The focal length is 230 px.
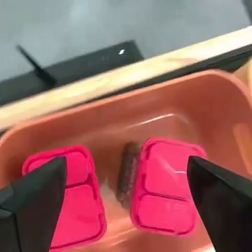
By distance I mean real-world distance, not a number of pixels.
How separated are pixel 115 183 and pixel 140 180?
0.08 meters

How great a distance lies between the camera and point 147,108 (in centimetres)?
22.2

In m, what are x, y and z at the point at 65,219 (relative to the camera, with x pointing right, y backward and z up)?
(-0.039, -0.141, -0.060)

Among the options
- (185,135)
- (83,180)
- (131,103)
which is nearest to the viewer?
(83,180)

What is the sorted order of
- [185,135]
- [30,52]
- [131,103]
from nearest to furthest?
[131,103], [185,135], [30,52]

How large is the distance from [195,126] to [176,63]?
0.07 meters

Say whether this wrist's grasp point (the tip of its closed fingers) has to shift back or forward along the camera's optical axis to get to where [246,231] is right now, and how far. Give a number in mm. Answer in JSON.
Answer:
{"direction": "back", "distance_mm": 40}

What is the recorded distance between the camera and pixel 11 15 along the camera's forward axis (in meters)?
0.99

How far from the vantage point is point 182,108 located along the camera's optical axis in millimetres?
240

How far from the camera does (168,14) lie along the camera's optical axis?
44.10 inches

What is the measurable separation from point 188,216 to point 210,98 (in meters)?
0.10

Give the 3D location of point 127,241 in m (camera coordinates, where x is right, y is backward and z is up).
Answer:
(0.002, -0.223, -0.115)

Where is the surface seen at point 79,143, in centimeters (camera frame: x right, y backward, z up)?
(-4.7, -23.1, -1.8)

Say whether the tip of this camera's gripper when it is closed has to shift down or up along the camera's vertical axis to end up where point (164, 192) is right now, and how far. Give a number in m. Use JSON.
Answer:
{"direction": "down", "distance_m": 0.025}

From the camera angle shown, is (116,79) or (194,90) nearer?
(194,90)

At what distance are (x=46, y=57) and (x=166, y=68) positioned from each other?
0.88 meters

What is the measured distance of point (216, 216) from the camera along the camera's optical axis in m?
0.08

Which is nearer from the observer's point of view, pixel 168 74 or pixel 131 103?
pixel 131 103

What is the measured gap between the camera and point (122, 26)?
1070mm

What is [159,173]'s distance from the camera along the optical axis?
0.16m

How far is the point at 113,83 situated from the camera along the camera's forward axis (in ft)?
0.77

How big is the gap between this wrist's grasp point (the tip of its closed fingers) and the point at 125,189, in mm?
122

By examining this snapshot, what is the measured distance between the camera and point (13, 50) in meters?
0.97

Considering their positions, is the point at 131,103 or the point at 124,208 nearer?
the point at 131,103

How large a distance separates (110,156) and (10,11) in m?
1.07

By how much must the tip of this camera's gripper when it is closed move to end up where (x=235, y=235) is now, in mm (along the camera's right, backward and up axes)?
(34, 35, -15)

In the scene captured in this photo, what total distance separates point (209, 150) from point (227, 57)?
106mm
